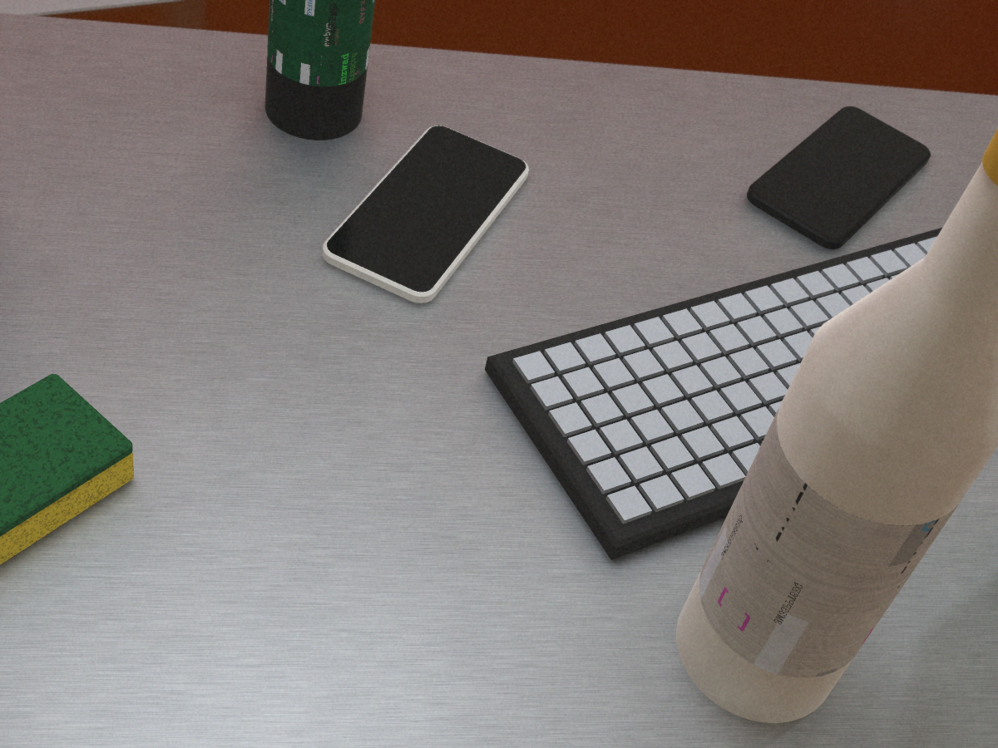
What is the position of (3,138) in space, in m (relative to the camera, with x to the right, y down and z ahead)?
(-0.284, -0.135, 0.782)

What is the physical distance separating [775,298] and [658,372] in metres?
0.100

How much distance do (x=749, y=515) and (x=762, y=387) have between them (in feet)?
0.625

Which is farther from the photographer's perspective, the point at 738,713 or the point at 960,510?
the point at 960,510

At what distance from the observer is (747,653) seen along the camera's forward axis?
0.575 meters

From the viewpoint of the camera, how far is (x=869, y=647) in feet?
2.107

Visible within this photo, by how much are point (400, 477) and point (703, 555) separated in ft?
0.499

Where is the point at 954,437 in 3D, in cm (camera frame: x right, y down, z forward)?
(15.6, 2.2, 46.7)

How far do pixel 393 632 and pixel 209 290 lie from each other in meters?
0.228

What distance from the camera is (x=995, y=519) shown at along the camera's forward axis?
27.94 inches

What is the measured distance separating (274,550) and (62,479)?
98 mm

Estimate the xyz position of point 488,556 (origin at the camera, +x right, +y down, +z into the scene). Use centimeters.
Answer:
(-0.5, 8.6, 64.2)

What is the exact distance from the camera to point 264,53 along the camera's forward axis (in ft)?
2.878

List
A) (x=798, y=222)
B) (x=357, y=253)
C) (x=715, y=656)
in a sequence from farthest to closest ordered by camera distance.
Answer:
1. (x=798, y=222)
2. (x=357, y=253)
3. (x=715, y=656)

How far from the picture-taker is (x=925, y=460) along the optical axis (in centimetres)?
47.0

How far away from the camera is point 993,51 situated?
8.744 ft

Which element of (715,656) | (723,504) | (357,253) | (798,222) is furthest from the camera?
(798,222)

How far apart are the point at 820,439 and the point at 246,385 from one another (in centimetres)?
31.4

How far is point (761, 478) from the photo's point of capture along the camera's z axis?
1.745 feet

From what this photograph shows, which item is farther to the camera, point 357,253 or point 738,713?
point 357,253

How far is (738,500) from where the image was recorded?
0.560 meters

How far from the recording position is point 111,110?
2.671ft
